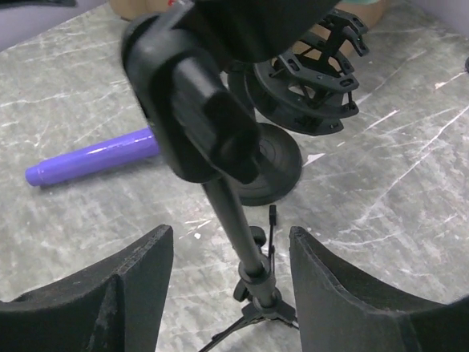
If the purple microphone were moved across to the opposite side of the gripper, which way would it go in the image, right or left?
Answer: right
Which border of the frame, right or left, lies furthest from the purple microphone?
Answer: right
